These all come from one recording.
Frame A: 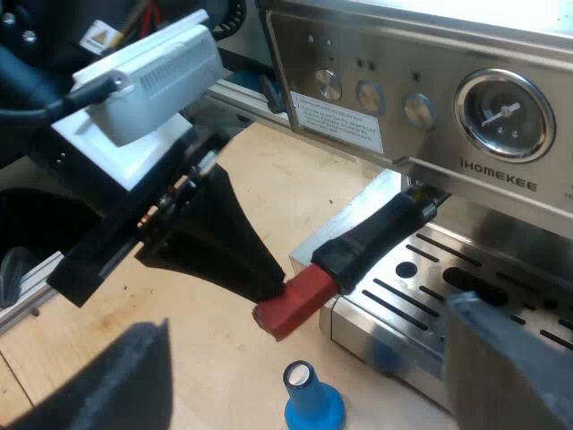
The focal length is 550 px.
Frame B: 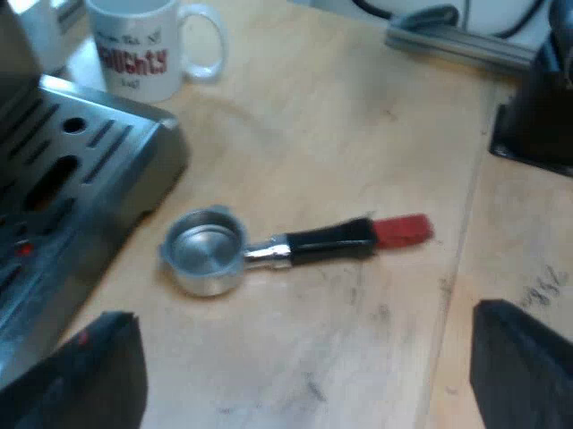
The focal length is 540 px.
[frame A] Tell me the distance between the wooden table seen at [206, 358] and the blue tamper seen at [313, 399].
It comes to 5.8 inches.
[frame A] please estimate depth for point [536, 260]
It's about 17.4 inches away.
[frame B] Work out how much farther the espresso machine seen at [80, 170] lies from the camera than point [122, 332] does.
About 11.2 inches.
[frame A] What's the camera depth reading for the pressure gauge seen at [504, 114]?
It's about 9.4 inches away.
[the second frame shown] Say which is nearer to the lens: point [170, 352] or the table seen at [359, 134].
Point [170, 352] is nearer.
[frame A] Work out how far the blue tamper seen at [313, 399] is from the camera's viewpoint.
It's about 16.6 inches away.
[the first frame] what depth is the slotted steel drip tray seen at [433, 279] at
I'd say 18.3 inches.
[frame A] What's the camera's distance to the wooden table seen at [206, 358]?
It's 20.9 inches away.
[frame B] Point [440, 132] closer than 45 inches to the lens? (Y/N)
Y.
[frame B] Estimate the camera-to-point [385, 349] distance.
Close to 15.3 inches.
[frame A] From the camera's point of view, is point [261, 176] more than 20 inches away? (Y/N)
Y.
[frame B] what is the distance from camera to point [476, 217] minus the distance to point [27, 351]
It's 5.9 inches farther away.
